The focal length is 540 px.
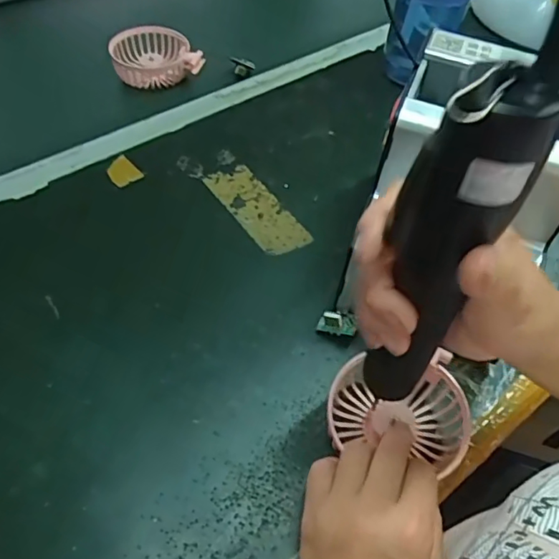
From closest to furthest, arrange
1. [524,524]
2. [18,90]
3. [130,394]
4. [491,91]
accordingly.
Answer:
1. [491,91]
2. [524,524]
3. [130,394]
4. [18,90]

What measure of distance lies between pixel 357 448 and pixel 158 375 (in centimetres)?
14.9

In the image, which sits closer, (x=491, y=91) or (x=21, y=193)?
(x=491, y=91)

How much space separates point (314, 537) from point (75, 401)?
0.595 ft

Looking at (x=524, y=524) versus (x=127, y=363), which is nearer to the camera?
(x=524, y=524)

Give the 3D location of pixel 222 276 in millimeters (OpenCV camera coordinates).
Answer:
(-46, -2, 435)

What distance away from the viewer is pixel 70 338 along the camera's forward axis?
39.1cm

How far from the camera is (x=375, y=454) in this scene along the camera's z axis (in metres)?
0.312

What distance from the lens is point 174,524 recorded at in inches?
12.76

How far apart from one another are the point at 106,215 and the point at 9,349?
13.7cm

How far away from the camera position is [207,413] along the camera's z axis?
364 mm

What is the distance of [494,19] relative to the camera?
757 mm

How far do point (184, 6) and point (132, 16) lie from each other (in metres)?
0.107

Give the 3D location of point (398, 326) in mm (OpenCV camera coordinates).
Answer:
(55, 22, 249)

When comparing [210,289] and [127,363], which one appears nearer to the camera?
[127,363]

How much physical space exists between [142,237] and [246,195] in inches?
3.96

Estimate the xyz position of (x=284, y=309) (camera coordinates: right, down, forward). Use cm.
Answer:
(0.4, 2.3, 42.0)

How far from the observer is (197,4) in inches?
43.39

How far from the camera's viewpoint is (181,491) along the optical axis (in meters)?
0.335

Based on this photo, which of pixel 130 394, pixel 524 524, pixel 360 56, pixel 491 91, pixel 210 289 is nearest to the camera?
pixel 491 91

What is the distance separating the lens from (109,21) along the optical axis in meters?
1.040

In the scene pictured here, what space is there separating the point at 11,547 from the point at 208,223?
27.1cm

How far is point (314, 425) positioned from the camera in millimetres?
368
